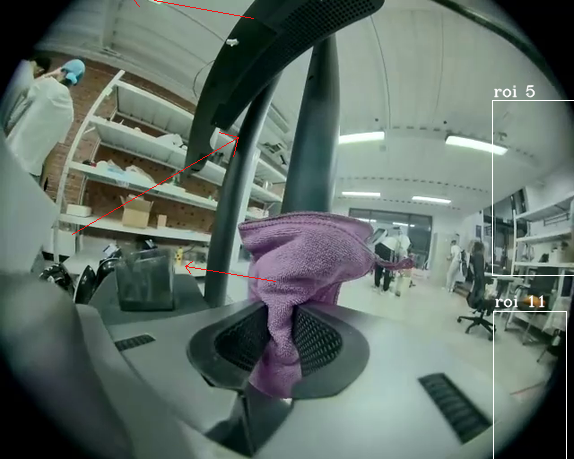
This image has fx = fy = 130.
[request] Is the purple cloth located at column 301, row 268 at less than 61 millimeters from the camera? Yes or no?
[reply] no
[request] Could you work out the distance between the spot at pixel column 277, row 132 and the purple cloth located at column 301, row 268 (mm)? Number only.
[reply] 2739
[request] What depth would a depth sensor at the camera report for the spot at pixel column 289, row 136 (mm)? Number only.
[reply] 2431
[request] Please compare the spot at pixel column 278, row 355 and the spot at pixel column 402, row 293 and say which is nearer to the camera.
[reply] spot at pixel column 278, row 355
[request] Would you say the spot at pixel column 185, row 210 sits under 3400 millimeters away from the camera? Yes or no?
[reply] yes
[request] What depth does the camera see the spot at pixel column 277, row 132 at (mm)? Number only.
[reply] 2143
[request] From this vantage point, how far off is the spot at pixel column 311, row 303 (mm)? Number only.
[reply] 92
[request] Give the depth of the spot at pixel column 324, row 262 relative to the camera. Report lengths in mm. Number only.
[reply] 94
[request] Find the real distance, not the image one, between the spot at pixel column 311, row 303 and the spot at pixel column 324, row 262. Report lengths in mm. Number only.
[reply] 32
